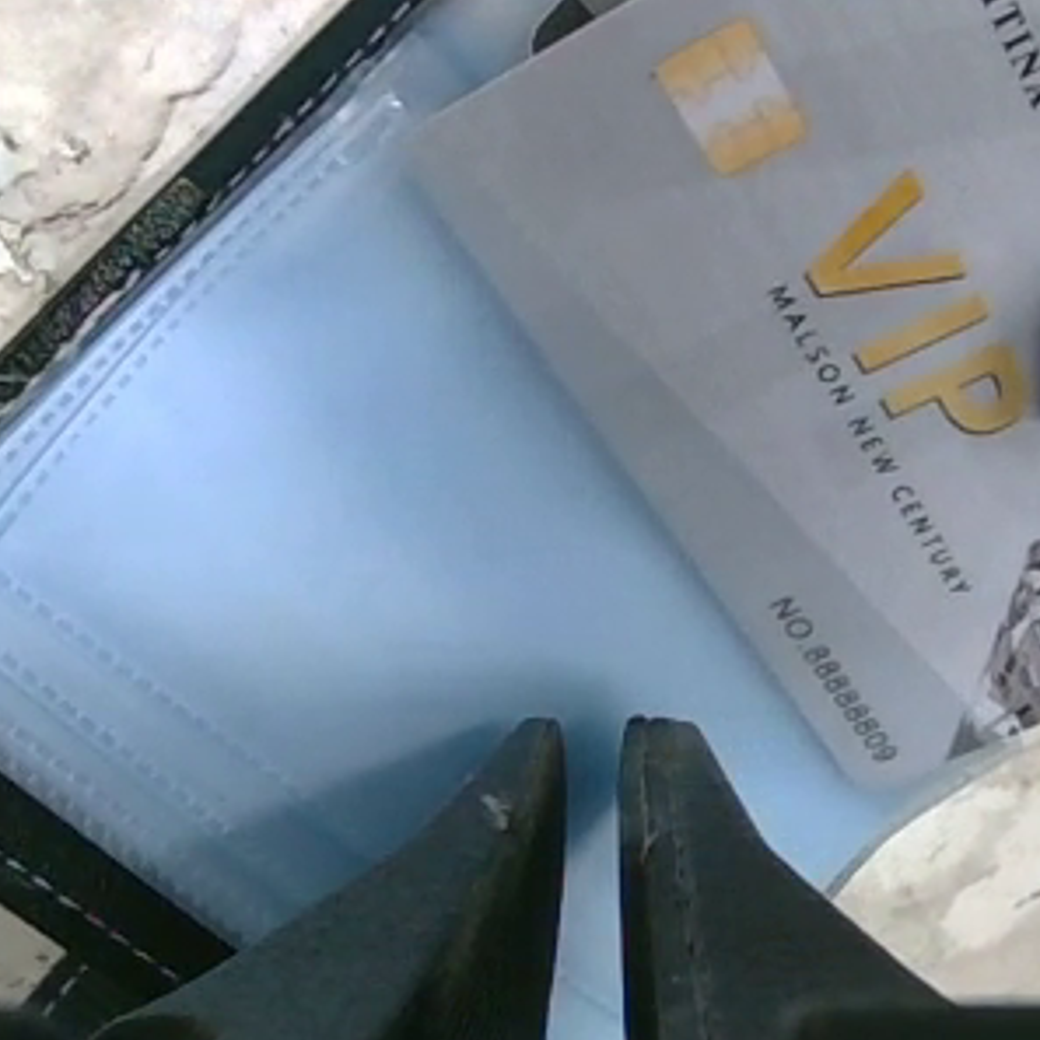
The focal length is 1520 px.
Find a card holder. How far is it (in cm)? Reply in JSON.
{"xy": [253, 551], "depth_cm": 13.8}
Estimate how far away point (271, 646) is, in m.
0.140
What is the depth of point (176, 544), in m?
0.135
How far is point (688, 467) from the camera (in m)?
0.144
